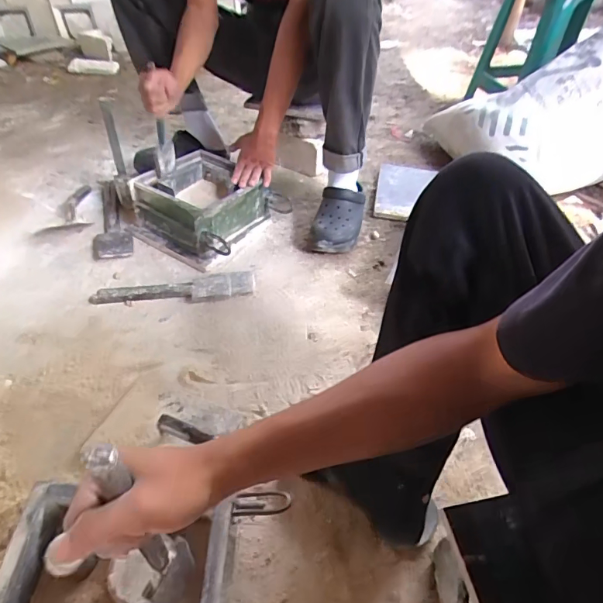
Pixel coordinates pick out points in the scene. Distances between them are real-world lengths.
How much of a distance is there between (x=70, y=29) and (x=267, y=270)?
149.5cm

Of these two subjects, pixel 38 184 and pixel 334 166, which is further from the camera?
pixel 38 184

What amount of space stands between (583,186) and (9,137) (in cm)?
172.6

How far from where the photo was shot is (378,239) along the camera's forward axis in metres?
1.073

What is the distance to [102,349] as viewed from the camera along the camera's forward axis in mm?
815

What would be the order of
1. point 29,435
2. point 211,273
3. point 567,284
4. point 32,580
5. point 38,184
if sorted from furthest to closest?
point 38,184 > point 211,273 > point 29,435 > point 32,580 > point 567,284

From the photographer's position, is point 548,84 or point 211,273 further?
point 548,84

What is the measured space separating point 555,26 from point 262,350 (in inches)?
55.92

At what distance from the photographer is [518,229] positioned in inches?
17.06

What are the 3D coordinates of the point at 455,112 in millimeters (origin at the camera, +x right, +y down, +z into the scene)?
(474, -581, 1341)

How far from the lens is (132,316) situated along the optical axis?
86.8 cm

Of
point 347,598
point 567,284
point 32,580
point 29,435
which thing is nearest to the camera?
point 567,284

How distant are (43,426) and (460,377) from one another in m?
0.667

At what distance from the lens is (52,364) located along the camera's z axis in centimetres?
78.3

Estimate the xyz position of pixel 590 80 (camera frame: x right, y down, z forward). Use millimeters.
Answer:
(775, -592, 1166)

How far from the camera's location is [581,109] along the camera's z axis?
46.59 inches

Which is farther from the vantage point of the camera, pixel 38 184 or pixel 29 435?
pixel 38 184

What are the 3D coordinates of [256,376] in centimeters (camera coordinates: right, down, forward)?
(-8.2, 13.6, 79.0)

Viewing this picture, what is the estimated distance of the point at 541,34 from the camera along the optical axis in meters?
1.424

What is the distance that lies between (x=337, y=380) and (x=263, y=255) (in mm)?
361

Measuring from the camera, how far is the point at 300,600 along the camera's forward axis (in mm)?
562

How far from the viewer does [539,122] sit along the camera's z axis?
1.181 meters

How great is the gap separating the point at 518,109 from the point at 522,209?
0.979 meters
